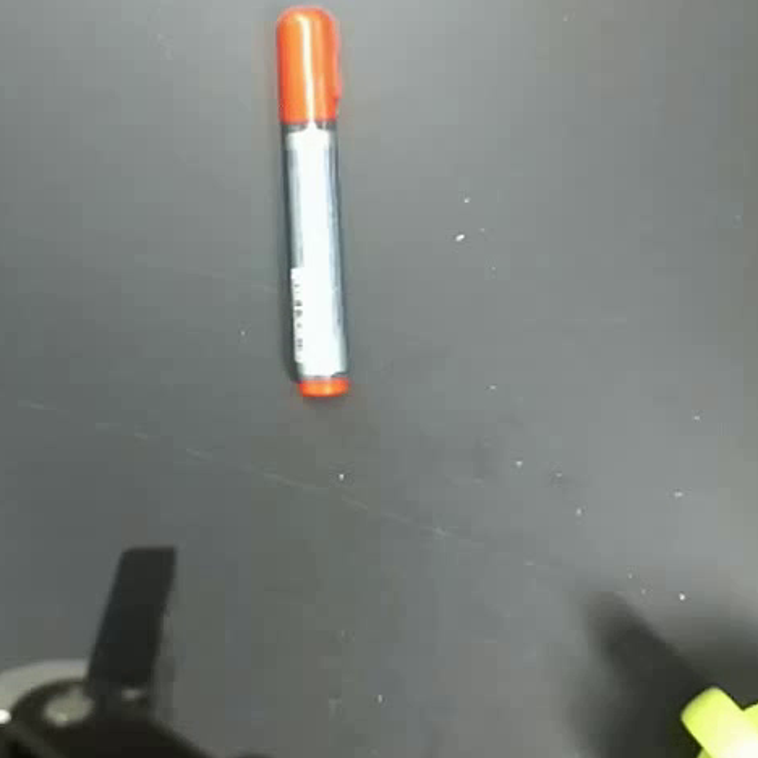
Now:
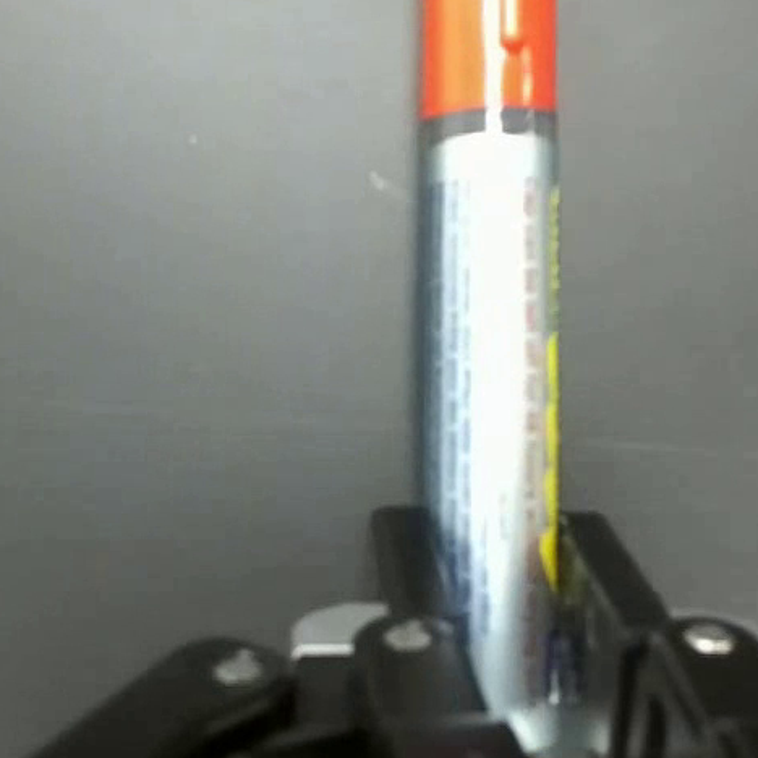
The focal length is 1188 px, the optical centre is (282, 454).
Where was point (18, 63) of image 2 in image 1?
[33, 65]
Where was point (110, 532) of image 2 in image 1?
[46, 286]
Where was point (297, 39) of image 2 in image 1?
[161, 80]
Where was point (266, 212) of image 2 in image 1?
[136, 156]
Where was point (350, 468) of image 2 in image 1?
[156, 276]
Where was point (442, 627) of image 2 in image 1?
on the gripper
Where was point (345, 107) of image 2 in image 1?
[178, 115]
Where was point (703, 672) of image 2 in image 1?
on the gripper
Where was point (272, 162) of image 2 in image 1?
[142, 134]
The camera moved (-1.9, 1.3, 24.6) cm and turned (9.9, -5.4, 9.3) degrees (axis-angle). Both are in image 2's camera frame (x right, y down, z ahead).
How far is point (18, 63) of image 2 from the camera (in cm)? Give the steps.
Same point in image 1: (33, 65)
Lens distortion: small
Corrected for the turn = (33, 65) rotated by (-9.9, 5.4, -9.3) degrees = (115, 319)
Disparity in y = 319 − 63 = 256 px
Pixels from centre = 319 − 454 = -135 px
Depth = (focal length × move down − pixels from centre × move ahead) ÷ disparity = (1188 × 1.3 − (-135) × 24.6) ÷ 256 = (1544.4 − (-3321)) ÷ 256 = 4865.4 ÷ 256 = 19.0 cm
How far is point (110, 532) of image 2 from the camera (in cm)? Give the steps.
Same point in image 1: (46, 286)
Lens distortion: small
Corrected for the turn = (46, 286) rotated by (-9.9, 5.4, -9.3) degrees = (155, 523)
Disparity in x = 155 − 110 = 45 px
Pixels from centre = 155 − 282 = -127 px
Depth = (focal length × move right − pixels from centre × move ahead) ÷ disparity = (1188 × (-1.9) − (-127) × 24.6) ÷ 45 = (-2257.2 − (-3124.2)) ÷ 45 = 867 ÷ 45 = 19.3 cm
